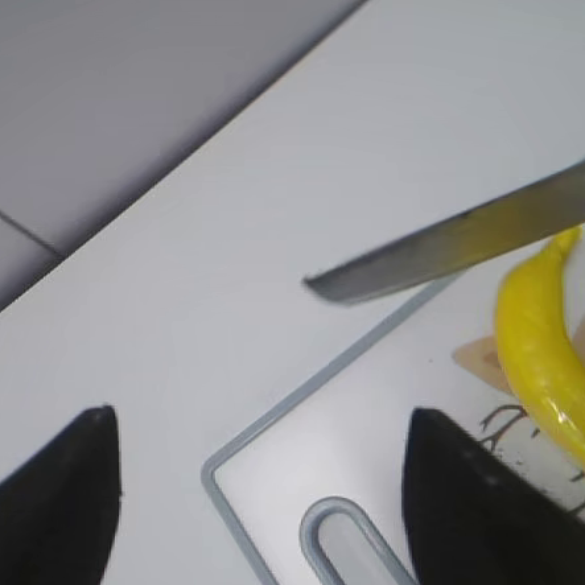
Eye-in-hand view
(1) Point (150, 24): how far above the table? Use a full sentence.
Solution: Measured up from the table, point (150, 24) is at 0.096 m.
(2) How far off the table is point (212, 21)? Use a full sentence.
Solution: Point (212, 21) is 0.067 m above the table.
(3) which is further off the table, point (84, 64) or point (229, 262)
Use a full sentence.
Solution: Of point (84, 64) and point (229, 262), point (84, 64) is higher.
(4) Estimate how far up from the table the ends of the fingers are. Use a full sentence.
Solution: To bring its tips level with the table, the hand must descend 0.258 m.
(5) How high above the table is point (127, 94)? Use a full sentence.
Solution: Measured up from the table, point (127, 94) is at 0.066 m.
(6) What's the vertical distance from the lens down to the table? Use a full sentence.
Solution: The camera is 0.378 m above the table.
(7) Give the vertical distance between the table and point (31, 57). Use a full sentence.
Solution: Relative to the table, the height of point (31, 57) is 0.130 m.
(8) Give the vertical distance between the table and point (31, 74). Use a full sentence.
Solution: Measured up from the table, point (31, 74) is at 0.122 m.
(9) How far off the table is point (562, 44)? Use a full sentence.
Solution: Point (562, 44) is 0.000 m above the table.
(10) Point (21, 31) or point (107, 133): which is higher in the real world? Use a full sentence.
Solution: Of point (21, 31) and point (107, 133), point (21, 31) is higher.
